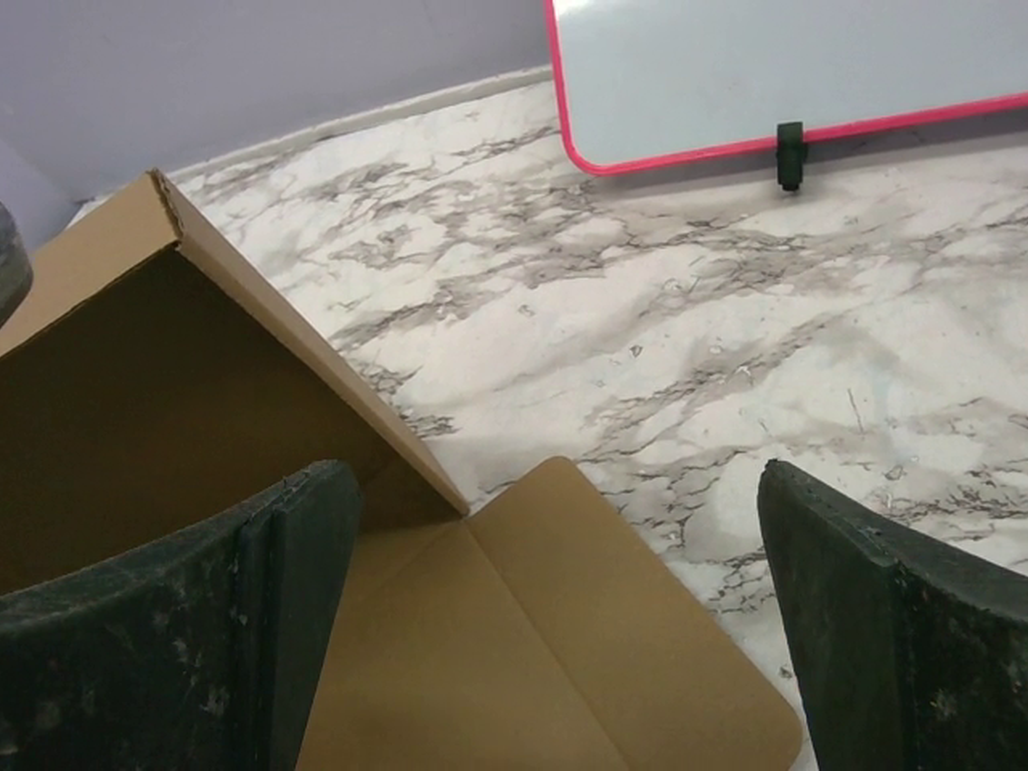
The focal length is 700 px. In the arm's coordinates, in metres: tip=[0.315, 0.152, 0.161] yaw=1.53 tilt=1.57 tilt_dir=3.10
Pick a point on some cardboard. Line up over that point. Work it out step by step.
Cardboard: at (530, 654)
Where the gripper would land: (708, 680)
Gap right in the image: about -0.071 m
Gap up in the image: about 0.018 m
Image right, in the arm's axes = (cos(yaw), sin(yaw)) = (cos(1.53), sin(1.53)) = (0.041, 0.999)
Image up, in the arm's axes = (-sin(yaw), cos(yaw)) = (-0.999, 0.041)
Move = gap right * image right + gap up * image up = -0.071 * (0.041, 0.999) + 0.018 * (-0.999, 0.041) = (-0.021, -0.070) m
New position = tip + move = (0.315, 0.152) + (-0.021, -0.070) = (0.294, 0.082) m
Length of the move = sqrt((-0.021)^2 + (-0.070)^2) = 0.073 m
Lined up to begin with (within 0.02 m)? 0.073 >= 0.02, so no
